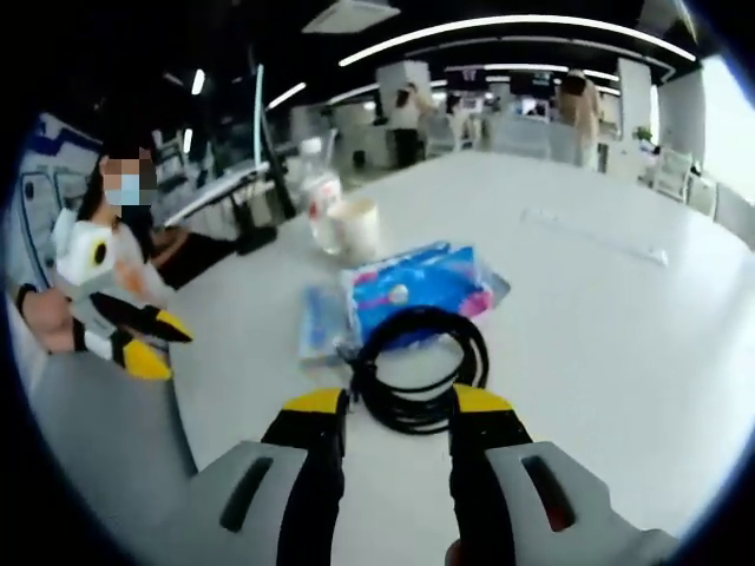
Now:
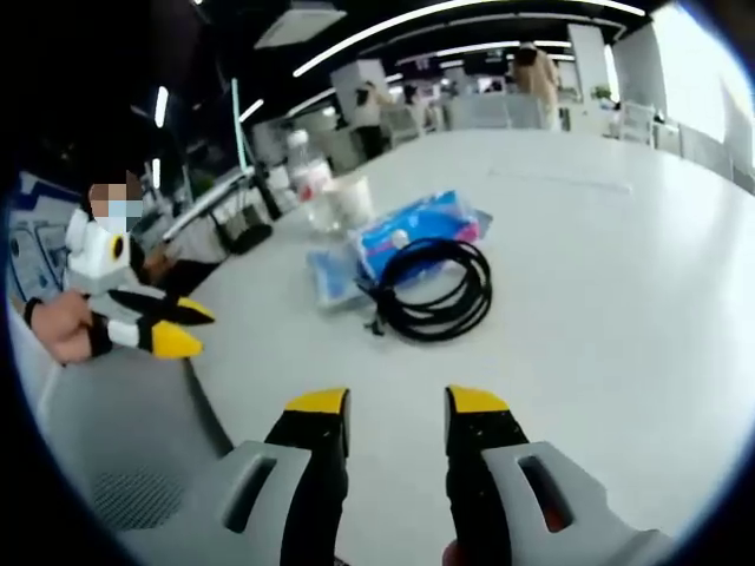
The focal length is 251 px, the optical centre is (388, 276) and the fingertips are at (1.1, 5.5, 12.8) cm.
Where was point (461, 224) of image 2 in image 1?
[473, 288]
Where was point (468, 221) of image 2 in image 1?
[482, 287]
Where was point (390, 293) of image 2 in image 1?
[370, 369]
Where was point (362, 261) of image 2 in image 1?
[349, 317]
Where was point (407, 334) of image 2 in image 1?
[383, 420]
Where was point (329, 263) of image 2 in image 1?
[319, 303]
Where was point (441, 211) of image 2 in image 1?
[453, 269]
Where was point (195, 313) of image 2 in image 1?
[173, 329]
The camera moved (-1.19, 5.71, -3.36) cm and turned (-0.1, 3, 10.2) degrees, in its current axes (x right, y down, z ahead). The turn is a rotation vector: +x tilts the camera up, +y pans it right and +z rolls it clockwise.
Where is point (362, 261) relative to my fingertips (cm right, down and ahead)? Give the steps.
Same point in image 1: (349, 317)
Lens distortion: small
Without the rotation = (349, 317) rotated by (0.1, -3, -10.2) degrees = (343, 324)
Shift in y = 324 − 261 = 63 px
Pixels from centre = 324 − 276 = 48 px
Depth = (focal length × move down − pixels from centre × move ahead) / shift = (251 × 5.71 − 48 × (-3.36)) / 63 = (1433.21 − (-161.28)) / 63 = 1594.49 / 63 = 25.3 cm
Right of the camera = (x − centre x) × depth / focal length = (362 − 388) × 25.3 / 251 = -2.6 cm
Down from the camera = (y − centre y) × depth / focal length = (261 − 276) × 25.3 / 251 = -1.5 cm
Offset = (right, down, depth) − fingertips = (-2.6, -1.5, 25.3) − (1.1, 5.5, 12.8) = (-3.7, -7.0, 12.5) cm
Between the fingers? no
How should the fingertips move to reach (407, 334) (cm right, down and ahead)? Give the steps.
Same point in image 1: (383, 420)
Lens distortion: too large to triangulate
Depth by eye ≈ 19.4 cm
Right of the camera = (x − centre x) × depth / focal length = (407 − 388) × 19.4 / 251 = 1.5 cm
Down from the camera = (y − centre y) × depth / focal length = (334 − 276) × 19.4 / 251 = 4.5 cm
Offset = (right, down, depth) − fingertips = (1.5, 4.5, 19.4) − (1.1, 5.5, 12.8) = (0.4, -1.0, 6.6) cm
Between the fingers? no
